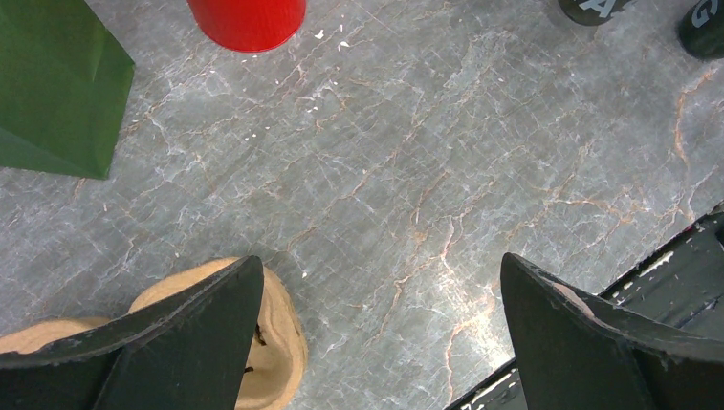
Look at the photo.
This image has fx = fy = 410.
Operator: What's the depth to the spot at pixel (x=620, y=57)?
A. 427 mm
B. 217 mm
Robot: A.
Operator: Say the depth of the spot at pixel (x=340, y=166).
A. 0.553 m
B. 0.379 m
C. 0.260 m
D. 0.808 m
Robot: B.
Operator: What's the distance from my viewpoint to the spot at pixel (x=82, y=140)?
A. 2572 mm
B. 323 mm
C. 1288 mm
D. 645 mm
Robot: B.
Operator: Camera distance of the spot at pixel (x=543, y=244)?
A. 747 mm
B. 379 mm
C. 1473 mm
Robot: B.
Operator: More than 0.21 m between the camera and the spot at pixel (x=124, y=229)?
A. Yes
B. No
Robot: A.
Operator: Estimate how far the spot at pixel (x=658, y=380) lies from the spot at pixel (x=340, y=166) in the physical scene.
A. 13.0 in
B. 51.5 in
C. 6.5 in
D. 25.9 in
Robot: A.
